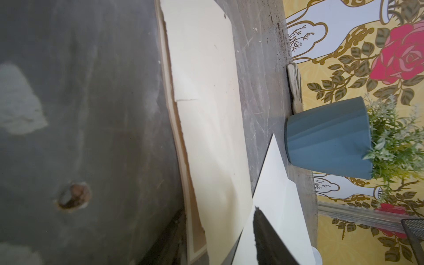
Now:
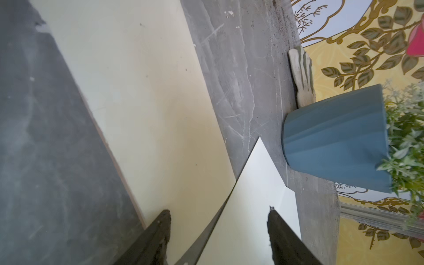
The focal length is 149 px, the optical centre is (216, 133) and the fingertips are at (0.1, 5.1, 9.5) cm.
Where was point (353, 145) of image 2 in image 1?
[345, 141]
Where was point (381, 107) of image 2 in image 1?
[365, 112]
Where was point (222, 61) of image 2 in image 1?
[252, 67]
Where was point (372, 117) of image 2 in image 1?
[359, 119]
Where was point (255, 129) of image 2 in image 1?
[270, 127]
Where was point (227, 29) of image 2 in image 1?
[254, 41]
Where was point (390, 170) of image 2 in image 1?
[374, 157]
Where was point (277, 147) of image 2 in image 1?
[282, 144]
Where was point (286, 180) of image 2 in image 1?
[288, 173]
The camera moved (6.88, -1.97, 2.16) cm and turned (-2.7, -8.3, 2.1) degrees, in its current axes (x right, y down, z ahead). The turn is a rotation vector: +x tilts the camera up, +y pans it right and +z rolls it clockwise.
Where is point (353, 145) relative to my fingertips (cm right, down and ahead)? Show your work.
Same point in image 1: (345, 141)
Lens distortion: small
Without the rotation = (345, 141) rotated by (2.7, 8.3, -2.1) degrees = (389, 129)
Disparity in x = 389 − 353 = 36 px
Pixels from centre = 389 − 216 = 173 px
Depth = (focal length × move right − pixels from centre × move ahead) / disparity = (149 × 6.88 − 173 × 2.16) / 36 = (1025.12 − 373.68) / 36 = 651.44 / 36 = 18.1 cm
Right of the camera = (x − centre x) × depth / focal length = (353 − 216) × 18.1 / 149 = 16.6 cm
Down from the camera = (y − centre y) × depth / focal length = (145 − 133) × 18.1 / 149 = 1.5 cm
From the fingertips = (right, down, depth) − fingertips = (16.6, 1.5, 18.1) − (0.1, 5.1, 9.5) = (16.5, -3.6, 8.6) cm
Between the fingers? no
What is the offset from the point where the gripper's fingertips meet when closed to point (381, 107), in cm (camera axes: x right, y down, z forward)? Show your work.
Same point in image 1: (365, 112)
Lens distortion: small
Without the rotation = (365, 112) rotated by (2.7, 8.3, -2.1) degrees = (417, 93)
Disparity in x = 417 − 381 = 36 px
Pixels from centre = 417 − 216 = 201 px
Depth = (focal length × move right − pixels from centre × move ahead) / disparity = (149 × 6.88 − 201 × 2.16) / 36 = (1025.12 − 434.16) / 36 = 590.96 / 36 = 16.4 cm
Right of the camera ≈ 18.3 cm
Down from the camera ≈ -2.7 cm
From the fingertips = (right, down, depth) − fingertips = (18.3, -2.7, 16.4) − (0.1, 5.1, 9.5) = (18.2, -7.8, 6.9) cm
Between the fingers? no
